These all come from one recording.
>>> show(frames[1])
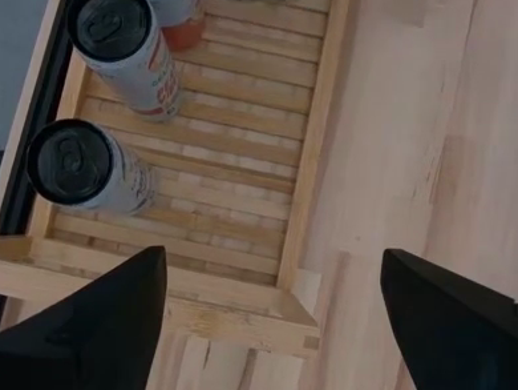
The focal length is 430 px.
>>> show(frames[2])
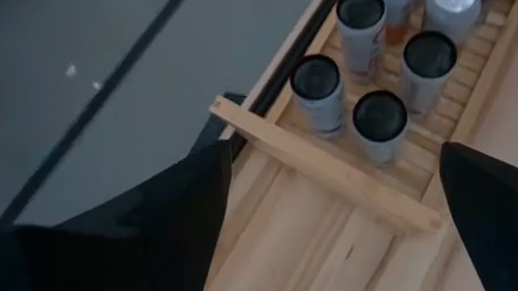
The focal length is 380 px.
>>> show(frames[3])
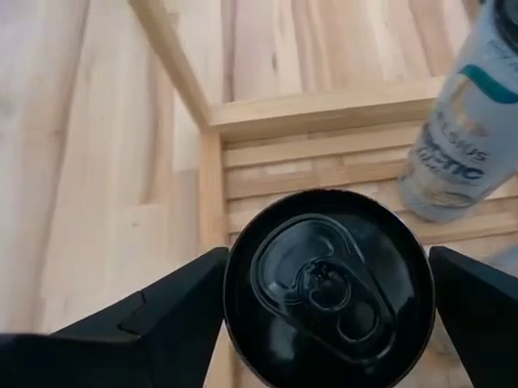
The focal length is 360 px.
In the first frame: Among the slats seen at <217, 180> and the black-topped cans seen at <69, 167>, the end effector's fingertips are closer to the black-topped cans.
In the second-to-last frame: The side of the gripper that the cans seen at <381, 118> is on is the right.
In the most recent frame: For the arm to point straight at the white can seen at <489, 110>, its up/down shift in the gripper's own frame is 0.04 metres up.
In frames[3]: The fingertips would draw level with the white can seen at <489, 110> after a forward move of 0.05 metres.
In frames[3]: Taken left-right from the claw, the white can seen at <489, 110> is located 0.07 metres right.
